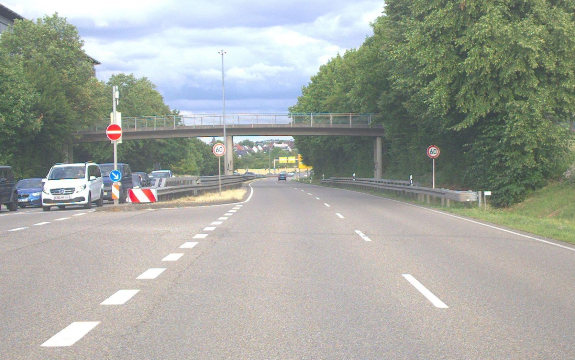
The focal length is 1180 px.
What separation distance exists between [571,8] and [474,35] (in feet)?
13.5

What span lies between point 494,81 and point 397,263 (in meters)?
29.1

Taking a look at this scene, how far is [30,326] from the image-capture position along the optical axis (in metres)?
11.4

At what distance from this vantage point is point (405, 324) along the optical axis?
11.5 meters

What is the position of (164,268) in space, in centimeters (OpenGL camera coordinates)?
(-184, -132, -1764)

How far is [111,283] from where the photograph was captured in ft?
51.1

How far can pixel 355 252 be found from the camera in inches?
839

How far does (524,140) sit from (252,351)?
3797cm

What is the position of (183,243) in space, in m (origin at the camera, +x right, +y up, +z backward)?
(-2.08, -1.26, -23.59)

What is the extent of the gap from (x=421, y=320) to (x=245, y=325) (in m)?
1.82

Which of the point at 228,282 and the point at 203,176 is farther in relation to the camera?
the point at 203,176

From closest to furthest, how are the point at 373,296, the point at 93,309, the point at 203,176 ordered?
the point at 93,309 → the point at 373,296 → the point at 203,176

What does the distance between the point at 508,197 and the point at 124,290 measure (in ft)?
117

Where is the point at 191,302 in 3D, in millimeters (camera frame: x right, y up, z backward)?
(-1095, -1377, -13396)

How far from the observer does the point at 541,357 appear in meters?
9.56

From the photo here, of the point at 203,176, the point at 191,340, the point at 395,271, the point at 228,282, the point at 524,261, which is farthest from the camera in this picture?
the point at 203,176

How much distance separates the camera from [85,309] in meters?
12.6

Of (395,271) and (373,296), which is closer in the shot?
(373,296)

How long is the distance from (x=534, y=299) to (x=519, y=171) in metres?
33.7

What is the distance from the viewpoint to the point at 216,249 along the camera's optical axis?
21769 mm

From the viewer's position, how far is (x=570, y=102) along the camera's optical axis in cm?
4679

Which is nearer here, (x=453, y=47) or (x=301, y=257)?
(x=301, y=257)

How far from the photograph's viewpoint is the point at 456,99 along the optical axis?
47.8 m
